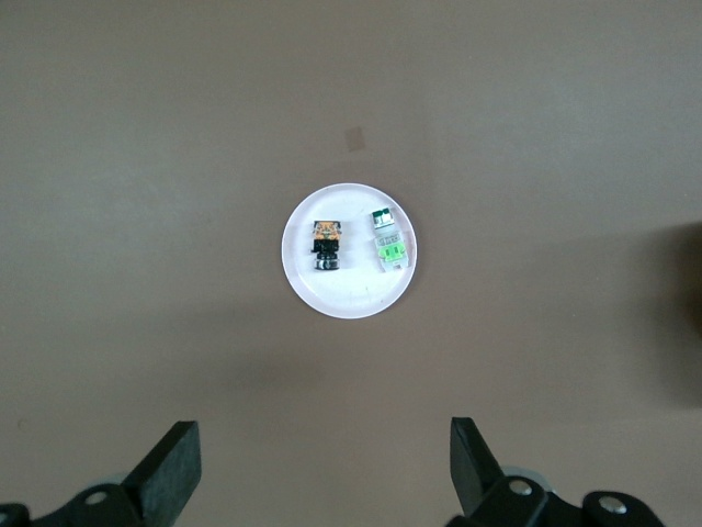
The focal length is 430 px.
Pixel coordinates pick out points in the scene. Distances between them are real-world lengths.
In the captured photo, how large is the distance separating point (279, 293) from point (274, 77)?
0.297 meters

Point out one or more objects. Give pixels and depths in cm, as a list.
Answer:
- orange switch [326, 245]: 57.1 cm

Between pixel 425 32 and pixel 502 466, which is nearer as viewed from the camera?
pixel 425 32

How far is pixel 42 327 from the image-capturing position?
0.650 meters

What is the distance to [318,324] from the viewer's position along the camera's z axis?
2.008 feet

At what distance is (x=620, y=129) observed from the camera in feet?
1.776

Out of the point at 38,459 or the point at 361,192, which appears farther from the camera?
the point at 38,459

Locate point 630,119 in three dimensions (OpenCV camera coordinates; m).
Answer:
(0.353, -0.191, 0.539)

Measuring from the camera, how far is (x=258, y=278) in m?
0.611

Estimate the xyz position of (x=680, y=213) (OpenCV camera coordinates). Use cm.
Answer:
(42.5, -7.1, 54.8)

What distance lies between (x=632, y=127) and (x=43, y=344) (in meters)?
0.898

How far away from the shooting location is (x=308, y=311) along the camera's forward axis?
0.611 metres

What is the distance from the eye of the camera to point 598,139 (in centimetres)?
54.6

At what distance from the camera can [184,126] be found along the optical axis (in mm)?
591

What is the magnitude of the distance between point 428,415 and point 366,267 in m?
0.234

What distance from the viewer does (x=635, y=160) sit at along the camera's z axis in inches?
21.45

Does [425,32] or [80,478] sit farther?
[80,478]

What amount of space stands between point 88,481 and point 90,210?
435 millimetres
